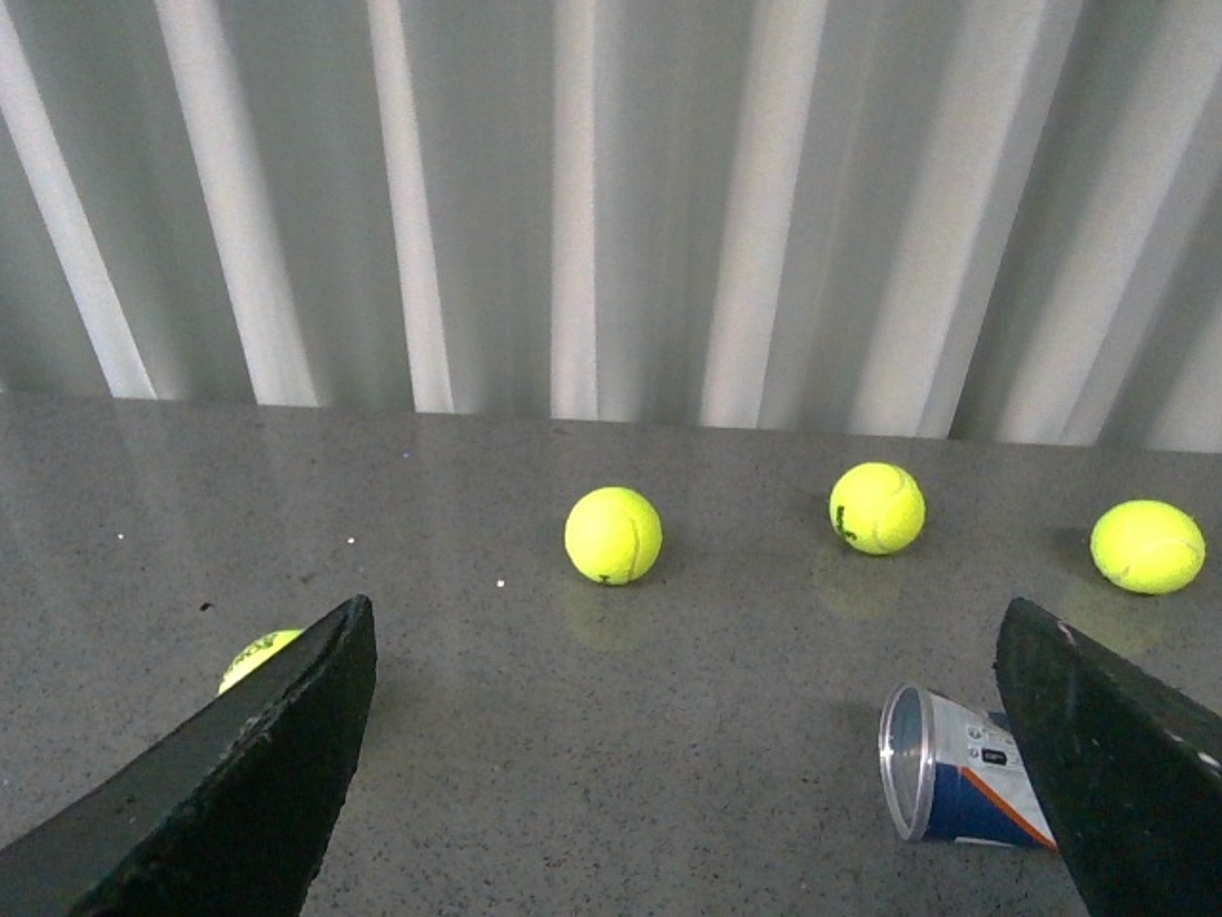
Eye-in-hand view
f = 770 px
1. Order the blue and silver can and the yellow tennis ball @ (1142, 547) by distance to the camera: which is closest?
the blue and silver can
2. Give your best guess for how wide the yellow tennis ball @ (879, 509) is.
about 69 mm
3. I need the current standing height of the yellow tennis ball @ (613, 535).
about 62 mm
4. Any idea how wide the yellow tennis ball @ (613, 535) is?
about 65 mm
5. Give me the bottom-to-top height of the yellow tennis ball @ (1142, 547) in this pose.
about 62 mm
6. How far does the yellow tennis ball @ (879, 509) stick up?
about 60 mm
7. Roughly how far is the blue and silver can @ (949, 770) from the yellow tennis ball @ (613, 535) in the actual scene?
about 243 mm
